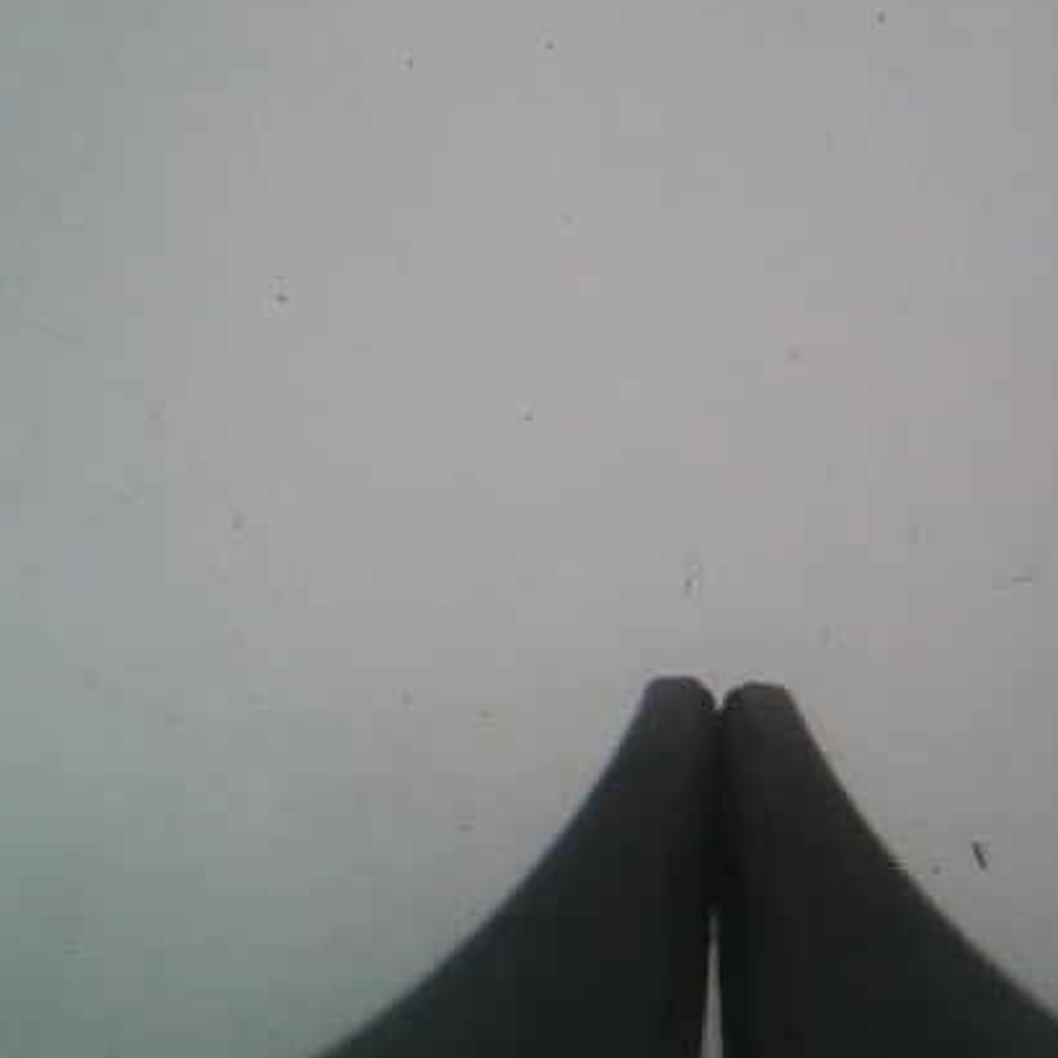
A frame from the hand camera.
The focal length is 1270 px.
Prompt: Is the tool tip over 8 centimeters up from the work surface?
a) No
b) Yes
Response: b

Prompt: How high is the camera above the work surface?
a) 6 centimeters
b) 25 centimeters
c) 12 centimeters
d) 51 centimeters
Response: b

